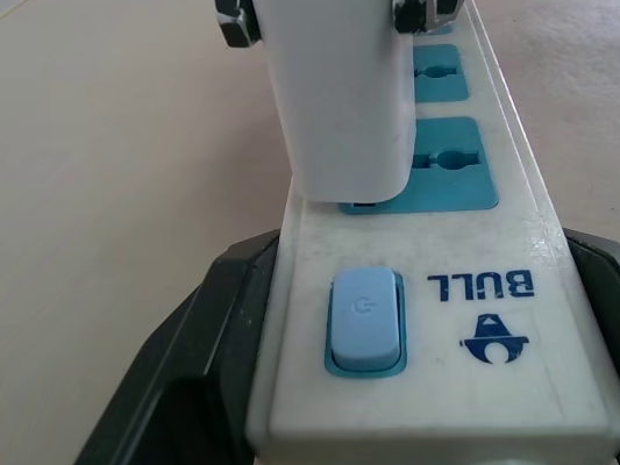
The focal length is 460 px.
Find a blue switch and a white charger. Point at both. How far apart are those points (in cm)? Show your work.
Blue switch: pixel (366, 317), depth: about 7.4 cm
White charger: pixel (335, 57), depth: about 6.6 cm
Difference across the image: about 4.0 cm
Depth difference = 7.4 - 6.6 = 0.8 cm
Total distance = sqrt(difference across the image^2 + depth difference^2) = sqrt(4.0^2 + 0.8^2) = 4.1 cm
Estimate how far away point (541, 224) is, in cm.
8.9
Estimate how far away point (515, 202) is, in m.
0.093
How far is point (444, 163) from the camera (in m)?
0.106
